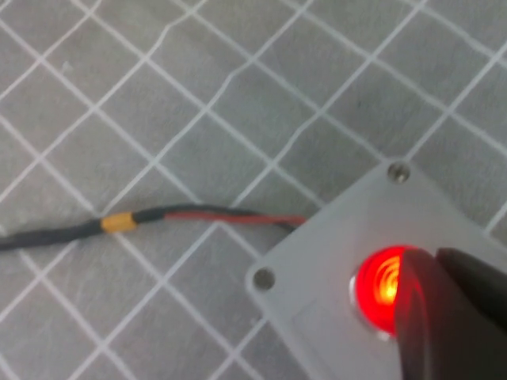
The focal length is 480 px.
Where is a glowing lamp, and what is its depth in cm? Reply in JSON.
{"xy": [378, 286], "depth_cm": 14.0}
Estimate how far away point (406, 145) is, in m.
0.242
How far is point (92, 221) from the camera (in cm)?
24.8
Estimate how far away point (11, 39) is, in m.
0.298
